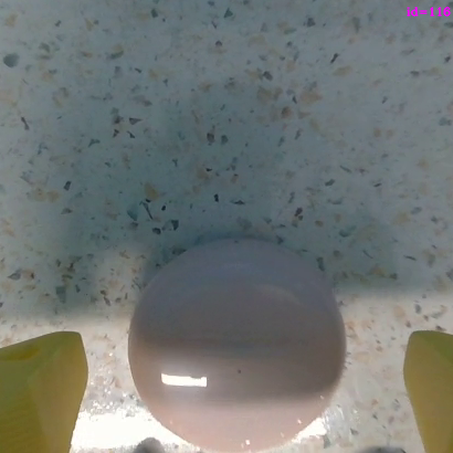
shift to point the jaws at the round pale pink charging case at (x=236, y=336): Left by 2mm; up by 5mm.
